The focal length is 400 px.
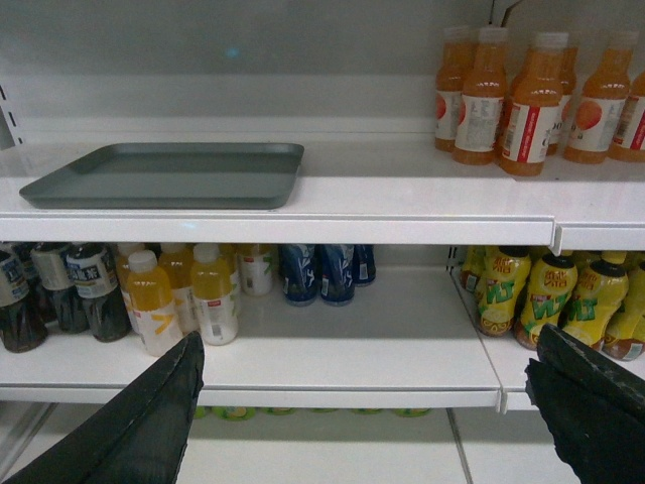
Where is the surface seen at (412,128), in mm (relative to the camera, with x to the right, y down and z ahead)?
(161, -231, 779)

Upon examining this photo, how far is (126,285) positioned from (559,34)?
73.9 cm

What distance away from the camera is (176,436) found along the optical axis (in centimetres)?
8.5

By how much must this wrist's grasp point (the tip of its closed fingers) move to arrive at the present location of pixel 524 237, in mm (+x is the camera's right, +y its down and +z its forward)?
(225, -36, 382)

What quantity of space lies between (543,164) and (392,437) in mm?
607

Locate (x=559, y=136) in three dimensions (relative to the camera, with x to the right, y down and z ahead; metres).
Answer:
(0.413, -0.200, 0.721)

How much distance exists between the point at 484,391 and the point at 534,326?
14.8 centimetres

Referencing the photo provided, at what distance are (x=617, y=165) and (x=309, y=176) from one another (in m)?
0.51

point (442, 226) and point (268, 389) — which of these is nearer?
point (442, 226)

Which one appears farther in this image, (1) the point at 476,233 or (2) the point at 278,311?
(2) the point at 278,311

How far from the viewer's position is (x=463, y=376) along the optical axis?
25.92 inches

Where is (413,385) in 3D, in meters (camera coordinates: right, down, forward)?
(0.135, 0.219, 0.643)

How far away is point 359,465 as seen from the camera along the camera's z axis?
2.616 feet

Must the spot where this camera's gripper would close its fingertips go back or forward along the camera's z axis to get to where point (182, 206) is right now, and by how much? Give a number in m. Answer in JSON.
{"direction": "forward", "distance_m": 0.395}

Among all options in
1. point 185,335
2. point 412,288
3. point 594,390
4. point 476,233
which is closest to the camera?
point 594,390

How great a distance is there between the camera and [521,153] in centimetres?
61.2

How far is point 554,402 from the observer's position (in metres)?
0.09

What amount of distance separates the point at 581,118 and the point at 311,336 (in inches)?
22.91

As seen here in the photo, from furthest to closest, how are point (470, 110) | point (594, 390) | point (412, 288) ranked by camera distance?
point (412, 288), point (470, 110), point (594, 390)

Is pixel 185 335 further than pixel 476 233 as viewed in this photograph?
Yes

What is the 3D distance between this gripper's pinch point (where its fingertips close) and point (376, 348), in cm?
63.8

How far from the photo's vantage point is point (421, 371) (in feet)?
2.19

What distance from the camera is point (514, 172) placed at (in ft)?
2.06

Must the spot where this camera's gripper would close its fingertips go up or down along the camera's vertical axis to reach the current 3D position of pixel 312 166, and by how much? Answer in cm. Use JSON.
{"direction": "up", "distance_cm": 15.4}

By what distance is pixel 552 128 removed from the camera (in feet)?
1.97

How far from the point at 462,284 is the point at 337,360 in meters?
0.34

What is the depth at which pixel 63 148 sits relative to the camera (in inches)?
29.84
